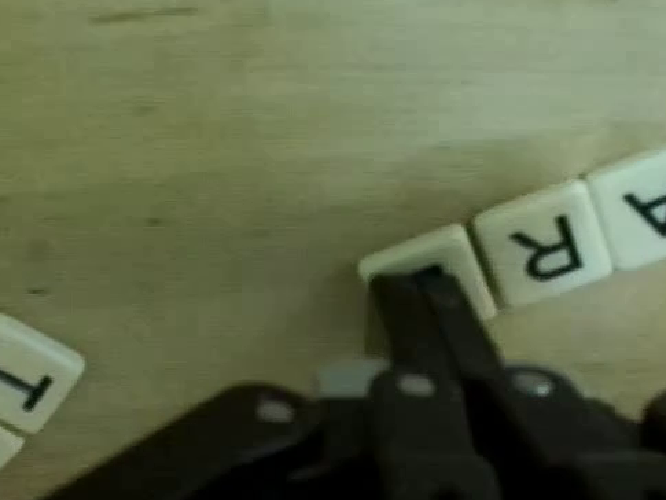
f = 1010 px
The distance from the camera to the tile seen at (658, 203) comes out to 17cm.
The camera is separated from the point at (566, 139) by 17cm.
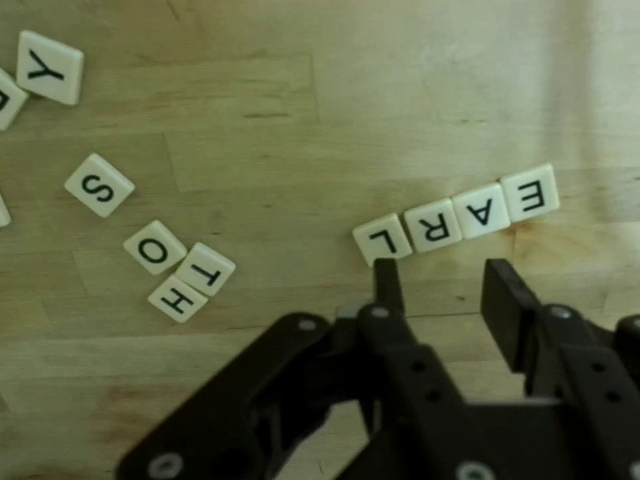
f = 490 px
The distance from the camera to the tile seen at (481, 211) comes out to 18cm.
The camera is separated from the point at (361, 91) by 17cm.
